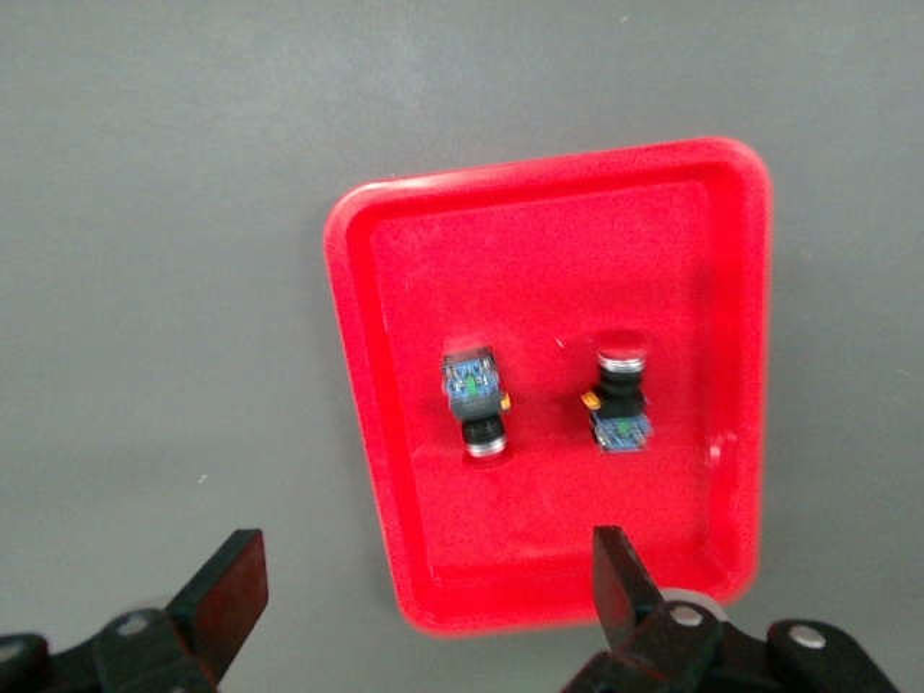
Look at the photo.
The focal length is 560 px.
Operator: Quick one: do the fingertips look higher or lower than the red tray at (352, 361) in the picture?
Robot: Lower
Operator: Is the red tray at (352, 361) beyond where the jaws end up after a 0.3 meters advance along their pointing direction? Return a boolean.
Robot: False
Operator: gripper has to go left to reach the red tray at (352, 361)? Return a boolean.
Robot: True
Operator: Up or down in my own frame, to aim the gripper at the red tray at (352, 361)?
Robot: Up
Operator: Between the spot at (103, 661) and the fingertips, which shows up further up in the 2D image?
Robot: The fingertips
